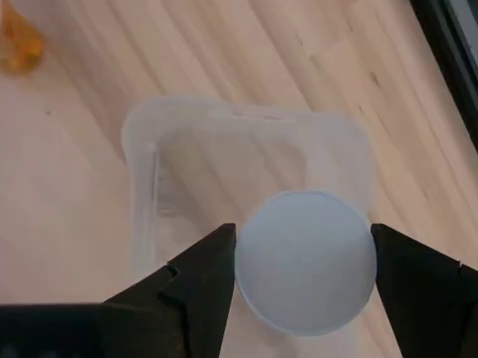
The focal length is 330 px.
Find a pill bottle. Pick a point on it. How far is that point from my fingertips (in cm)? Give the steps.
Where the fingertips would meet: at (308, 235), depth ~ 10.9 cm
Pill bottle: at (306, 261), depth ~ 9.9 cm
Forward = object depth - fingertip depth = 9.9 - 10.9 = -1.0 cm
Right of the fingertips ~ -0.2 cm
Down from the fingertips ~ 0.6 cm
Distance = sqrt(forward**2 + right**2 + down**2) = sqrt((-1.0)**2 + (-0.2)**2 + 0.6**2) = 1.2 cm
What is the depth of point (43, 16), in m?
0.217
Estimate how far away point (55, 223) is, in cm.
22.6
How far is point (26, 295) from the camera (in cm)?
22.3
